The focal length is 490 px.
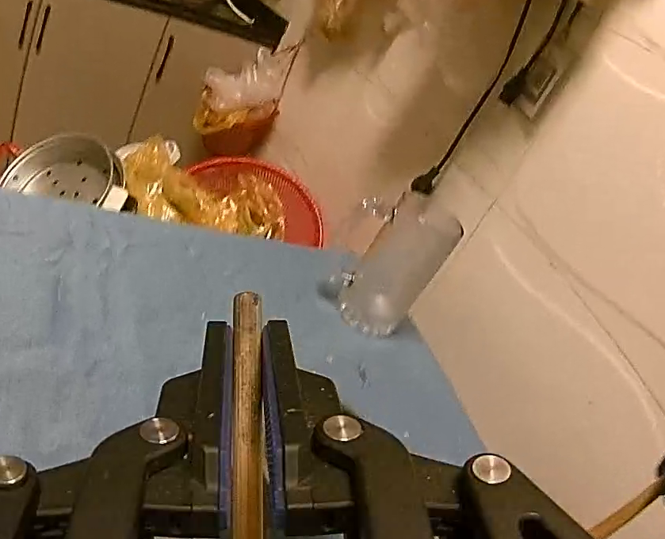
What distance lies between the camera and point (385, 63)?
901 millimetres

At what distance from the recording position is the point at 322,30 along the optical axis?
3.286 ft

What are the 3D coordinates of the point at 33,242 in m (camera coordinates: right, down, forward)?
(-0.267, -0.019, 0.379)

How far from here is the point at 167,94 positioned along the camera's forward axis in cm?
130.6

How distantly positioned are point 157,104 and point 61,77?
304mm

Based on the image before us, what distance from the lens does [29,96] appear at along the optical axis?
1.13 m

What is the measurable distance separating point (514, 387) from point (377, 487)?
594 mm

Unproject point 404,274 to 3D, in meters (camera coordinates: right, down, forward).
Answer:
(0.076, 0.006, 0.508)

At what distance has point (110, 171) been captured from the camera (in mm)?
687

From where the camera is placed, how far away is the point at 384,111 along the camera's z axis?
35.23 inches

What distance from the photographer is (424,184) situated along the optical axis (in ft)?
2.46

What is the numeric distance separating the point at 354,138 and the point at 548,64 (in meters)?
0.47

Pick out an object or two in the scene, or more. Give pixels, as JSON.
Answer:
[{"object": "pale chopstick", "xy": [246, 457]}]

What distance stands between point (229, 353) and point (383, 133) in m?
0.84

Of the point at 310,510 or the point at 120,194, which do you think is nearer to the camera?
the point at 310,510

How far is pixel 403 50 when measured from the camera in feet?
2.82

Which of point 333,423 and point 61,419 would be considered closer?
point 333,423

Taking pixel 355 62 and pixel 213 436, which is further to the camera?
pixel 355 62
